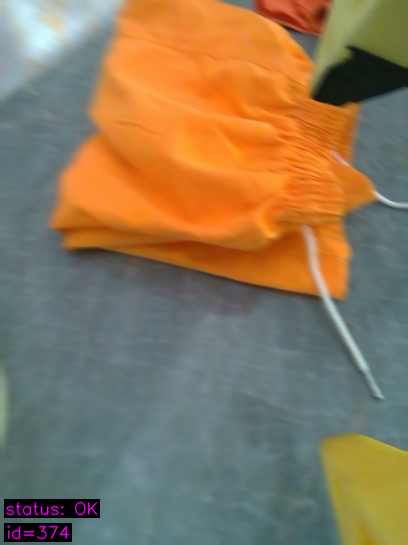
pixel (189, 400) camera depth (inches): 9
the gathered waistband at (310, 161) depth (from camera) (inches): 10
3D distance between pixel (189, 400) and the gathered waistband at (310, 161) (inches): 8
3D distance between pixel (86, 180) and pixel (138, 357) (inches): 6
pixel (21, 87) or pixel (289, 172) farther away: pixel (21, 87)
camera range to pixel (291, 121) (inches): 11
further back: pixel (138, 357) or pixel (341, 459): pixel (138, 357)
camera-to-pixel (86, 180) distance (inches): 11
